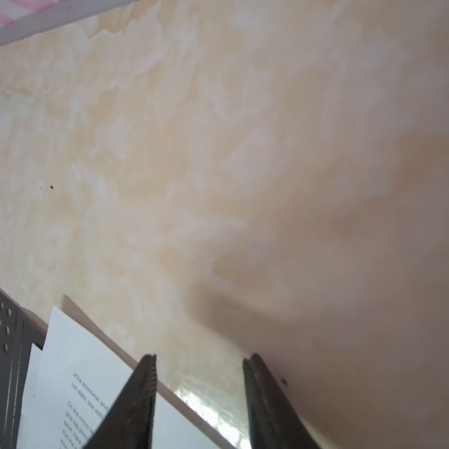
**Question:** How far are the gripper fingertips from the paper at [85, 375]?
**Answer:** 0.099 meters.

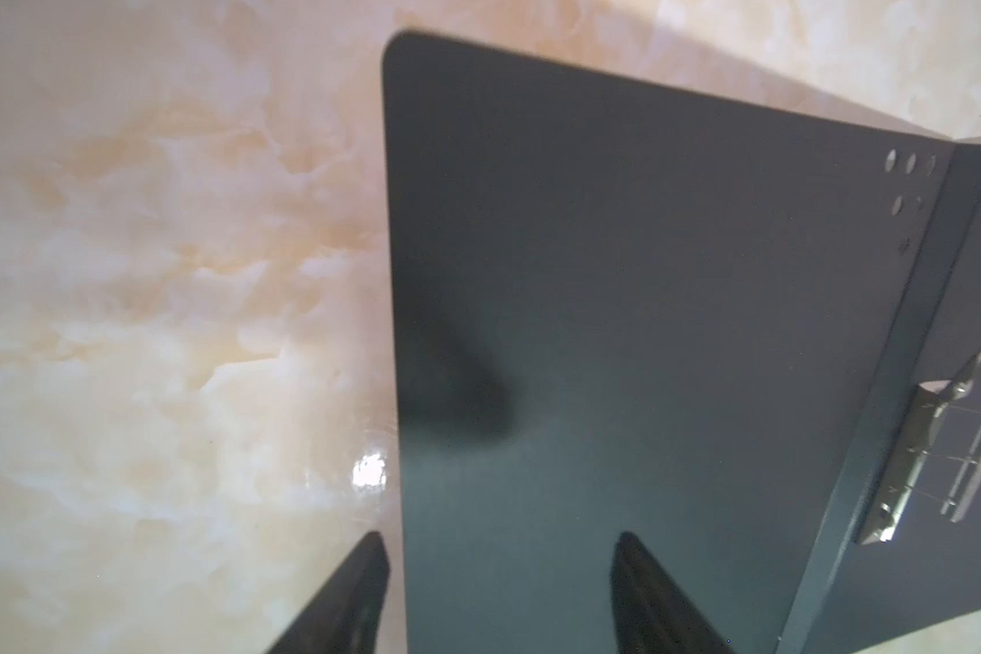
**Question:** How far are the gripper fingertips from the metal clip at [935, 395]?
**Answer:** 0.242 meters.

